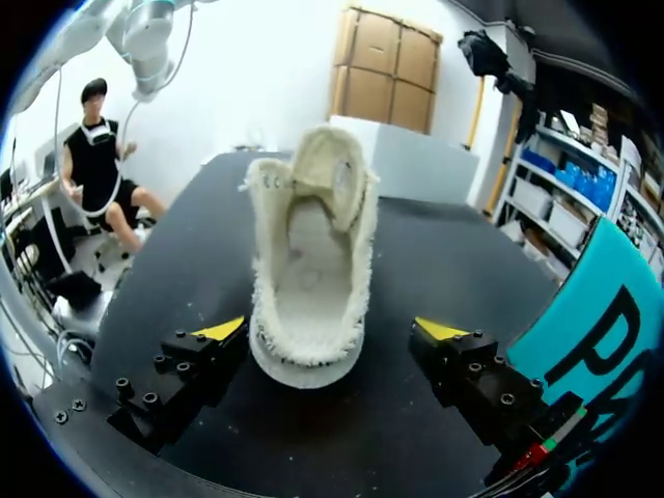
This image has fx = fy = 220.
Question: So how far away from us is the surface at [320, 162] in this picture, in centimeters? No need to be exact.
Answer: about 19 cm

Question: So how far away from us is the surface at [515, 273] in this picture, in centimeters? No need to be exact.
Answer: about 26 cm

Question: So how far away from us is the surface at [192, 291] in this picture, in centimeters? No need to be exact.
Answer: about 16 cm

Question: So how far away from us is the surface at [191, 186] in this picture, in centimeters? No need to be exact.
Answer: about 36 cm

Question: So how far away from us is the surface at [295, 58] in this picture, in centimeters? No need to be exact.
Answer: about 105 cm

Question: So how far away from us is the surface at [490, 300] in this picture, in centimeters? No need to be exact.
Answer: about 21 cm

